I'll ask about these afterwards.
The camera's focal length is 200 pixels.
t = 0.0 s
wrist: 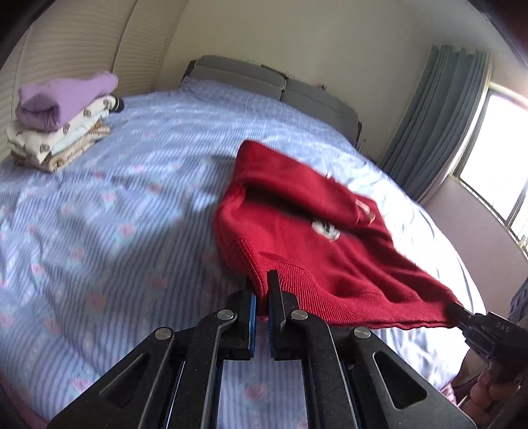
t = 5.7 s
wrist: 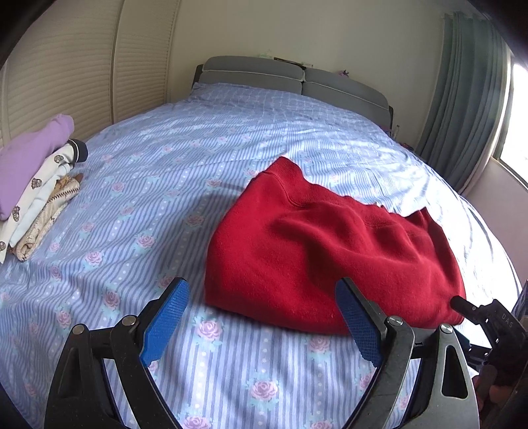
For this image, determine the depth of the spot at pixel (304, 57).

approximately 1.45 m

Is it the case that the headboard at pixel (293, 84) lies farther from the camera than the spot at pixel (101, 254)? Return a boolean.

true

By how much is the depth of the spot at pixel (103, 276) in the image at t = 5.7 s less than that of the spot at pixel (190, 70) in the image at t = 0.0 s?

1.29 m

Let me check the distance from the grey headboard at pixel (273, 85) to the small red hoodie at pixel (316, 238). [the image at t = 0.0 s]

approximately 1.89 m

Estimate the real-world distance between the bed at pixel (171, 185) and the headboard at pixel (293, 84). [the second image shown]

approximately 1.66 m

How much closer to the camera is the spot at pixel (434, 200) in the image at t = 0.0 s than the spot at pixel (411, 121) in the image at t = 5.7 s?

0.23 m

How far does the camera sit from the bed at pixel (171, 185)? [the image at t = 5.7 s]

approximately 0.29 m

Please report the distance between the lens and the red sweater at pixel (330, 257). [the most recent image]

approximately 0.18 m

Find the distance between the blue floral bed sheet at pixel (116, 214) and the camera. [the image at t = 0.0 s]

approximately 0.20 m

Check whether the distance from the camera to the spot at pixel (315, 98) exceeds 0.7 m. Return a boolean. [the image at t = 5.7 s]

true

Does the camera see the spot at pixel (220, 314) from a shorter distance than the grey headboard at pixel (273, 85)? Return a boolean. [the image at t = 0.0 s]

true

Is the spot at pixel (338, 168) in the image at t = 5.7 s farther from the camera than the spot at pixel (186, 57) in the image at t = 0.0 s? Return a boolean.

false

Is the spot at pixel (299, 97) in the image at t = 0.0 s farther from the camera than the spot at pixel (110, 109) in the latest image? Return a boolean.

true

